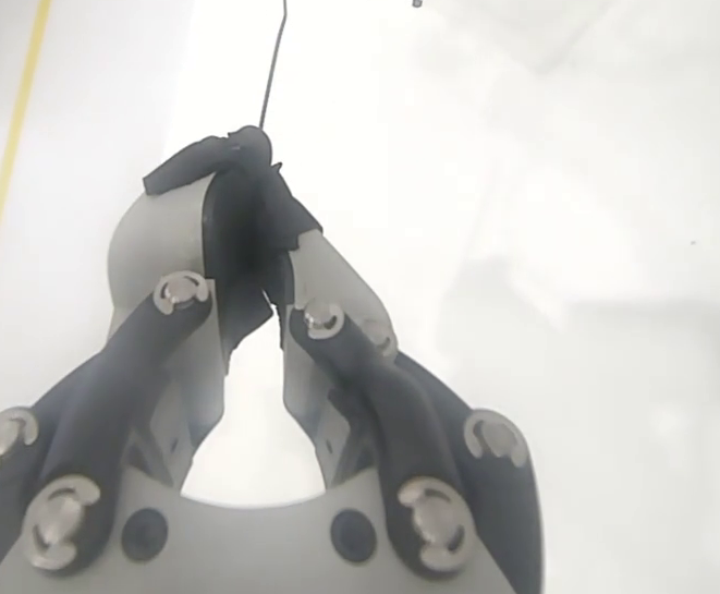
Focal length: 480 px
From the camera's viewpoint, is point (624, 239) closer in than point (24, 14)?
Yes
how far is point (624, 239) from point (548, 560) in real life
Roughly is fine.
16 centimetres
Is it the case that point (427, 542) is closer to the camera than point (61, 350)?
Yes
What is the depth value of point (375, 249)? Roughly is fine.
32 centimetres
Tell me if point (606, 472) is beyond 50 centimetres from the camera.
No
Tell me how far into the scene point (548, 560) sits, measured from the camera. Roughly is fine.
30 centimetres
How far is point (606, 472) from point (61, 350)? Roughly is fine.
168 centimetres
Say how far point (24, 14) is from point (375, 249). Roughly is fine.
227 centimetres
